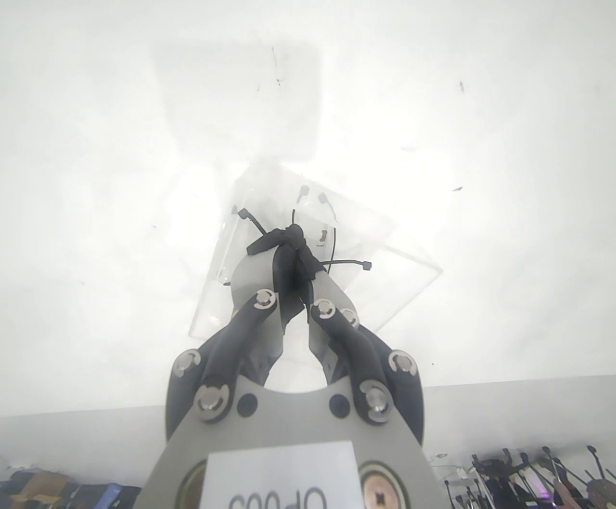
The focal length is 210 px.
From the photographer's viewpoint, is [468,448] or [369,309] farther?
[468,448]

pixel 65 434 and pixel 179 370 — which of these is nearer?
pixel 179 370

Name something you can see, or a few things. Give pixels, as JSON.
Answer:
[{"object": "clear block", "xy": [385, 250]}, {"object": "zip ties", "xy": [365, 264]}]

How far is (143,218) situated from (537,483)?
4771mm

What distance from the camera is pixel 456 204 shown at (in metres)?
0.121

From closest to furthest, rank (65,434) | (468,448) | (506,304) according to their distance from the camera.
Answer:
(506,304) → (65,434) → (468,448)

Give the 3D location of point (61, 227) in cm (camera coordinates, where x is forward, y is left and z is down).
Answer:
(12.6, 13.8, -1.5)

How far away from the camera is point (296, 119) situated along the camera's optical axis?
0.097 meters

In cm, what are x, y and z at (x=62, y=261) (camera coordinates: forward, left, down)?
(13.9, 15.2, 0.5)

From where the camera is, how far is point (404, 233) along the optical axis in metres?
0.131

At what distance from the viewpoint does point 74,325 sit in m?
0.175

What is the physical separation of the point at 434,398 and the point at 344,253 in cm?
225.6

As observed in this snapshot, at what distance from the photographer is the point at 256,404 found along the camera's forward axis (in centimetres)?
6.1

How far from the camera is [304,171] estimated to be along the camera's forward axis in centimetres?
11.0

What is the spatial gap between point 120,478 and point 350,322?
178.48 inches

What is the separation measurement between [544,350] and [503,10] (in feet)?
0.894

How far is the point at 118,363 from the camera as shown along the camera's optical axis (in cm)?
20.6

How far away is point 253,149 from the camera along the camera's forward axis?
4.08 inches
